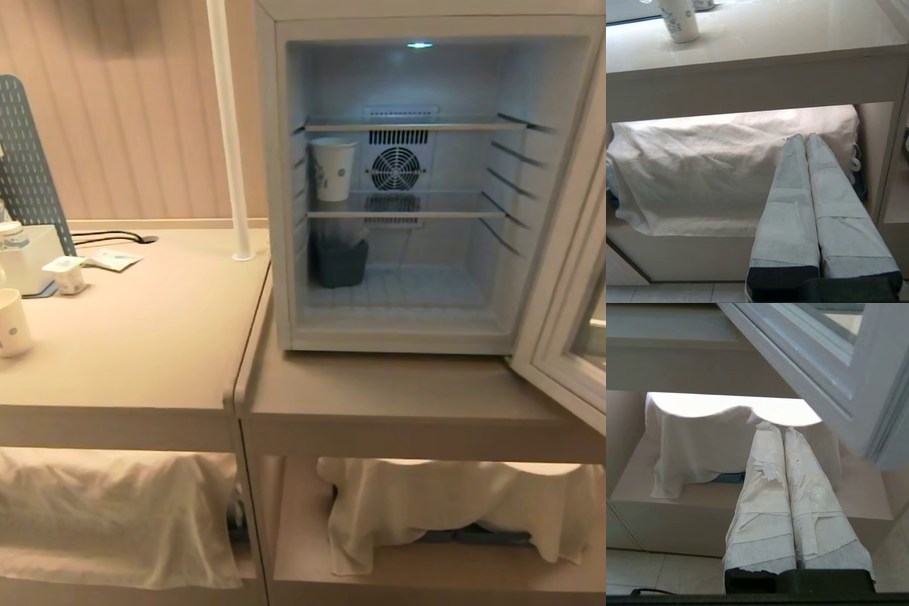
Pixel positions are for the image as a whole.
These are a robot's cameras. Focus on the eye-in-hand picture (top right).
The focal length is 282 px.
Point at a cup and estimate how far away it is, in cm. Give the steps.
Position in the image: (679, 19)
Edges: (664, 22), (695, 17)
Size in pixels = sqrt((695 - 664)**2 + (22 - 17)**2) = 31 px
Physical size ~ 5.6 cm
Depth = focal length * physical size / size in pixels = 282 * 5.6 / 31 = 50.9 cm
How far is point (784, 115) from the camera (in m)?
0.78
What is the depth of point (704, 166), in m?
0.79
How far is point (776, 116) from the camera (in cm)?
79.0
